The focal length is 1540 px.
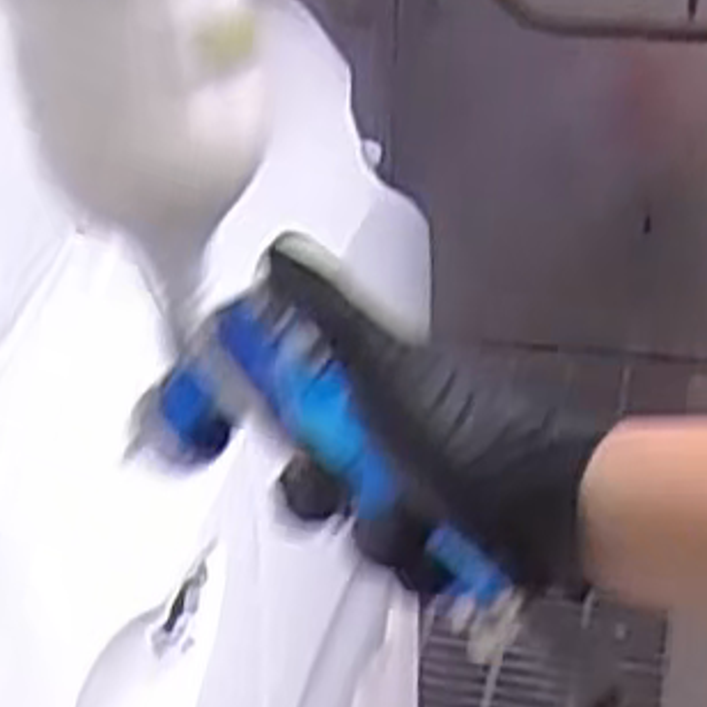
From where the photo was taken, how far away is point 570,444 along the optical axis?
21.08 inches

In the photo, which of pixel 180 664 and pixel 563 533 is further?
pixel 180 664

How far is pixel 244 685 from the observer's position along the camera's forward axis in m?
1.040

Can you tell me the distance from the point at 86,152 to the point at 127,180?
19mm

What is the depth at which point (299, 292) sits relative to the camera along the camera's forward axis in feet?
1.883

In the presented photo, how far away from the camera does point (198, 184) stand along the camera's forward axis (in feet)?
1.888

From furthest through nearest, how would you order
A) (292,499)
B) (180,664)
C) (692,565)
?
(180,664) > (292,499) > (692,565)

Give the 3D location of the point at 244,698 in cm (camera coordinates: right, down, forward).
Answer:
(-7.5, 23.9, 104.9)

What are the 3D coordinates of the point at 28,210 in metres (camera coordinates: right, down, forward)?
(-0.169, -0.075, 0.795)

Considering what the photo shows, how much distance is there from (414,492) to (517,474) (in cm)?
4.2

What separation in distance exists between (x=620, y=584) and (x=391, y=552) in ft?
0.321

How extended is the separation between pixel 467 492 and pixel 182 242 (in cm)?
14.2

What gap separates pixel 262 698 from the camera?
1.052 meters

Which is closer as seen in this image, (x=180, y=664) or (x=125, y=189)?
(x=125, y=189)

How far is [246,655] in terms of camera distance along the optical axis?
102.6 cm

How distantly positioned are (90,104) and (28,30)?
0.035m

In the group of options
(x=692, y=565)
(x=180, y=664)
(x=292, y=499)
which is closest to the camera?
(x=692, y=565)

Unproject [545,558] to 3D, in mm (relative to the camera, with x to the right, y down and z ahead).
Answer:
(73, 78, 588)

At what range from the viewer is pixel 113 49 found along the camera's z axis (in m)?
0.542

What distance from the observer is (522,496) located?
0.554 m

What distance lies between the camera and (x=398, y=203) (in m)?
2.348

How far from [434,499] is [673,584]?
0.292ft
